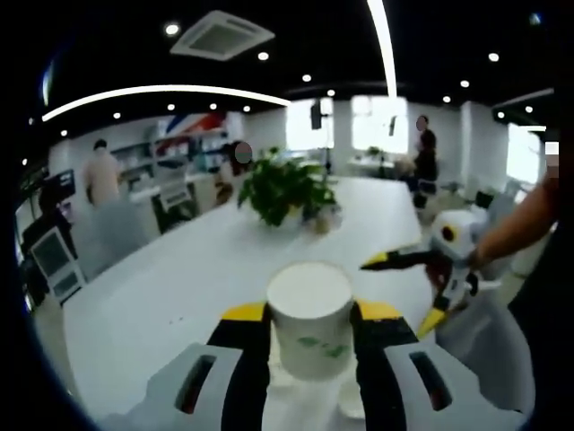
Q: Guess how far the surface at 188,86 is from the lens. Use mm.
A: The surface at 188,86 sits about 2424mm away.
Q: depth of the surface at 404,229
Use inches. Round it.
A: That's 31in.
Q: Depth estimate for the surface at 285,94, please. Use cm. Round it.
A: Somewhere near 498cm.
